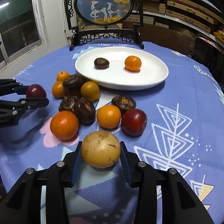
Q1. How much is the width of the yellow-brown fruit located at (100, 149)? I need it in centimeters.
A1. 4.0 cm

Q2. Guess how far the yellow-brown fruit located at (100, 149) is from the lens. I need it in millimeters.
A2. 96 mm

